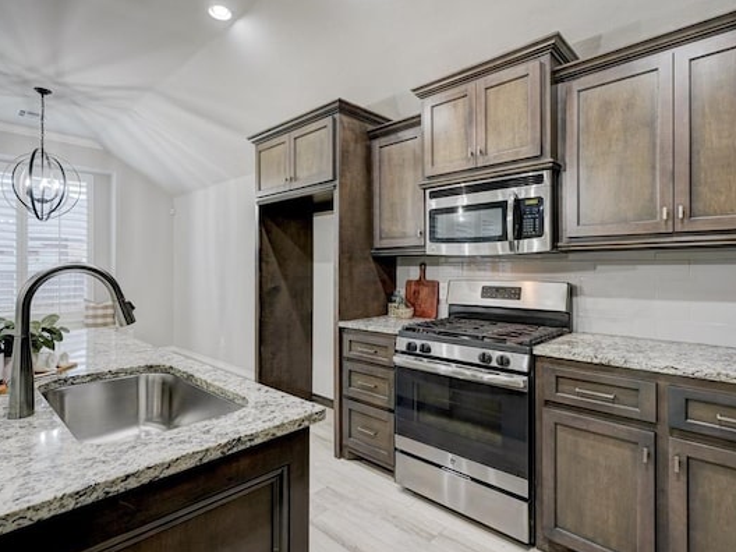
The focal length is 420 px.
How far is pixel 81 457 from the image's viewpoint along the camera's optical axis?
0.82m

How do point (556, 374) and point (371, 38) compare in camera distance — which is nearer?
point (556, 374)

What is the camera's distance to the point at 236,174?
500 cm

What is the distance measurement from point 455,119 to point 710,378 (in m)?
1.77

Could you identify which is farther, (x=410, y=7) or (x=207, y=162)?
(x=207, y=162)

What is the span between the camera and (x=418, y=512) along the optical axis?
237cm

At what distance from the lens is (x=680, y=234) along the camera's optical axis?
1.97m

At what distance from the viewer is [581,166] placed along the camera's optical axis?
221 centimetres

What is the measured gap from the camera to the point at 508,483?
83.1 inches

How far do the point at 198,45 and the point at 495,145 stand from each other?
7.90 ft

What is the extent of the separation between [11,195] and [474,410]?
5875 millimetres

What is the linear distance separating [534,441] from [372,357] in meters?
1.07

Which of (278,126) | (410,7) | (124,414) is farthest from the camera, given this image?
(278,126)

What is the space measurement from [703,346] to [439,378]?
1.28 meters

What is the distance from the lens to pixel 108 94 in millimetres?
4057

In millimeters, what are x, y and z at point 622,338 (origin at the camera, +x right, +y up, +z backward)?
(1384, -337, -2355)

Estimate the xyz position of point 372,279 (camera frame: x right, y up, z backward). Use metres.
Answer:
(0.03, -0.02, -3.20)

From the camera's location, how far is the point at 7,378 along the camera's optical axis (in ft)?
4.33

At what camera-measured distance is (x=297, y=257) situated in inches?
154

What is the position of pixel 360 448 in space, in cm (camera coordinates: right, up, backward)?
(-6, -117, -285)

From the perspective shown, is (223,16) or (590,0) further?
(223,16)

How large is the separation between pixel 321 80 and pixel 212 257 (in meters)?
3.26

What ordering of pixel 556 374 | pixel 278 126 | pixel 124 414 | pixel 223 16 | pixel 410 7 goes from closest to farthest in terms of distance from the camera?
pixel 124 414
pixel 556 374
pixel 410 7
pixel 223 16
pixel 278 126
